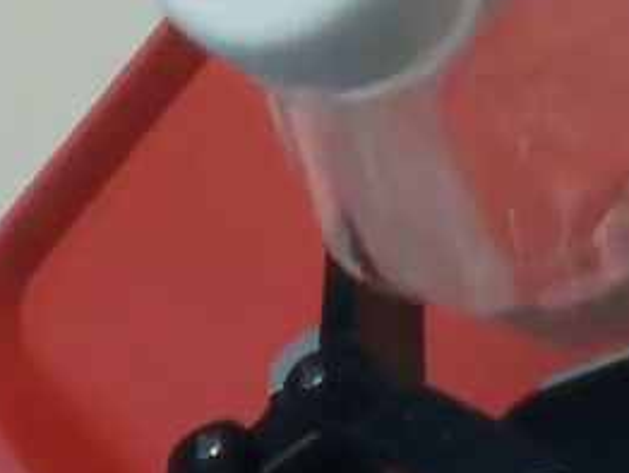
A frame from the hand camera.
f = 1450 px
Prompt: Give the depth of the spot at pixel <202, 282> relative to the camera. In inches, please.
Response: 16.0

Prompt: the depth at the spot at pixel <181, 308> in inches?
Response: 16.1

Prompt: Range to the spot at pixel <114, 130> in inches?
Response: 16.3

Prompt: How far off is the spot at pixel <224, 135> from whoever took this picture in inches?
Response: 16.2

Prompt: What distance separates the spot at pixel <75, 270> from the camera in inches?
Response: 16.7

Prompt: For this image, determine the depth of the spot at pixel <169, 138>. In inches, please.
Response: 16.4

